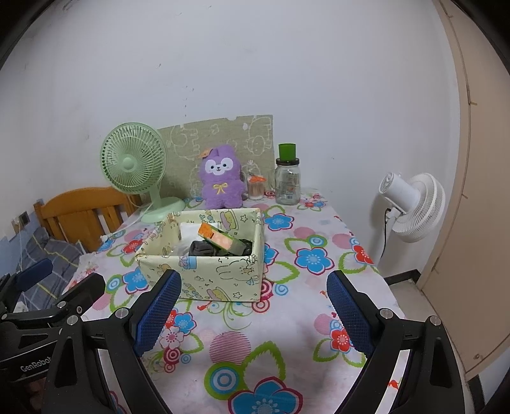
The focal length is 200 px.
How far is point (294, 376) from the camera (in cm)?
18.3
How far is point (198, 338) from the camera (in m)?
0.244
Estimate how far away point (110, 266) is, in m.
0.391
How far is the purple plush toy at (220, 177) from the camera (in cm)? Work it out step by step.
Actual size ~ 12.6 cm
Opposite edges: (201, 180), (239, 175)
Size in pixels = sqrt((239 - 201)**2 + (180 - 175)**2) = 38 px
Depth = focal length * actual size / size in pixels = 200 * 12.6 / 38 = 66.3 cm
